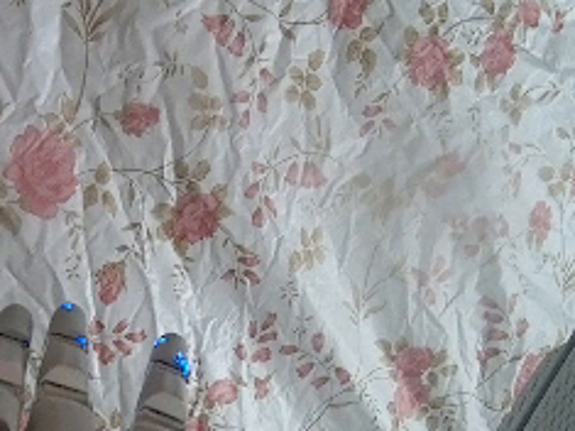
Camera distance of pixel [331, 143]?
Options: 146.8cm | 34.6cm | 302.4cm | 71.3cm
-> 71.3cm
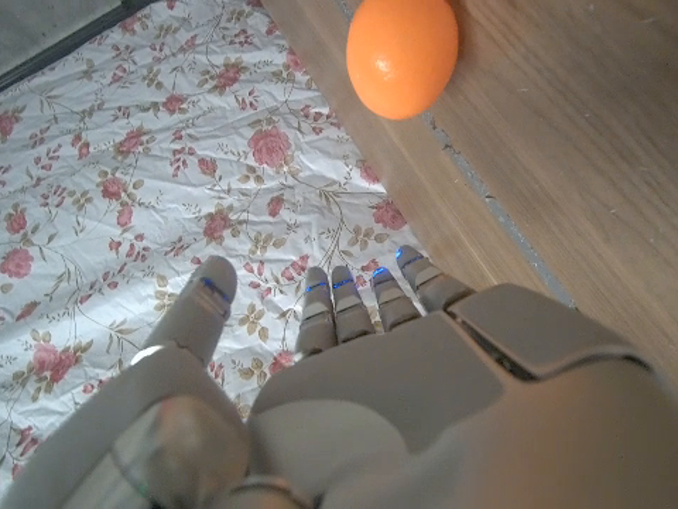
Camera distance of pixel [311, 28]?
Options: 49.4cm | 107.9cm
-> 49.4cm
